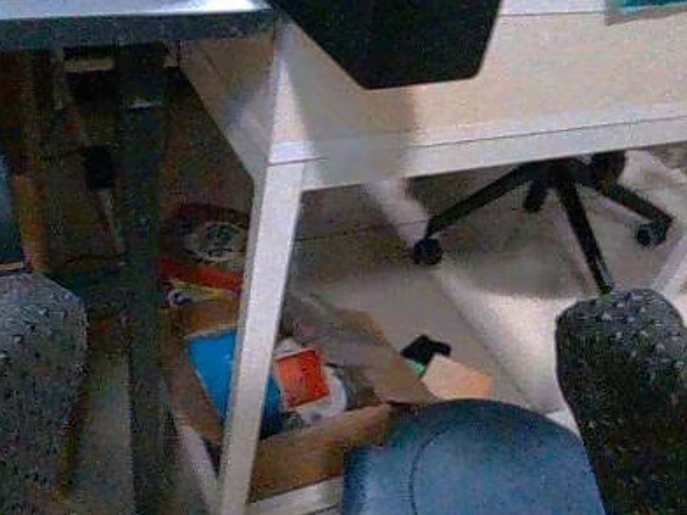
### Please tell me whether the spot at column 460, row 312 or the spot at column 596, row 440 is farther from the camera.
The spot at column 460, row 312 is deeper.

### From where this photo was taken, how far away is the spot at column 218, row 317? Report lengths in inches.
Close to 38.9 inches.

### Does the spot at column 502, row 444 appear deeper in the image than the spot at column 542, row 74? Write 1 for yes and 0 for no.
1

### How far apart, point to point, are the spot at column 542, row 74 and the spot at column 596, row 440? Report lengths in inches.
19.5 inches or so.

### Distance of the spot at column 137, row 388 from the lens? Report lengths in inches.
It's 25.0 inches away.

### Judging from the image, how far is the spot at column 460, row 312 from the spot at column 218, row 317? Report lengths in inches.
20.0 inches or so.

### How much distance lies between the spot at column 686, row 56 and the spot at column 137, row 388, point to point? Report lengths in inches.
It comes to 21.7 inches.

